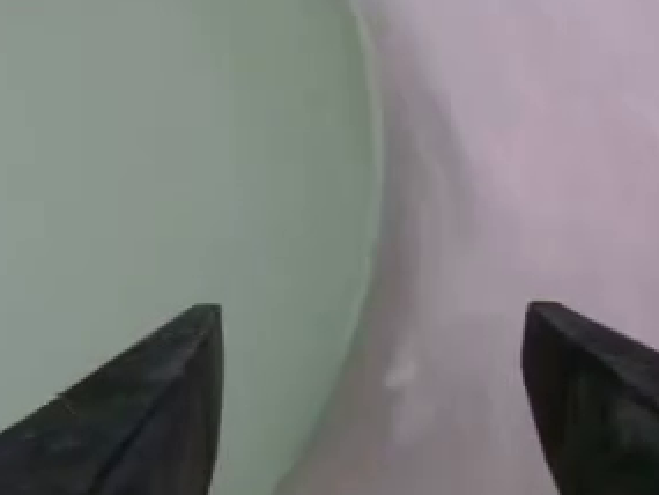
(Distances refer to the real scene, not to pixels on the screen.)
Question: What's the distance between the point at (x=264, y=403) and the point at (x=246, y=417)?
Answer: 0.005 m

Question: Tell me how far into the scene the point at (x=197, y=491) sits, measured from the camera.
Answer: 0.093 m

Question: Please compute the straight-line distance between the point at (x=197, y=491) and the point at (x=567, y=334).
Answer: 0.050 m

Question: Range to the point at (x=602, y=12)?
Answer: 0.152 m

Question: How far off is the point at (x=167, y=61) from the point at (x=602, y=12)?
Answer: 0.093 m

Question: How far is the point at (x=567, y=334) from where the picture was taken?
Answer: 0.093 m

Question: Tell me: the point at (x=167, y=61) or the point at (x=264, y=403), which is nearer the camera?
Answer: the point at (x=264, y=403)

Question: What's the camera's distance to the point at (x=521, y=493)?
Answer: 0.139 m

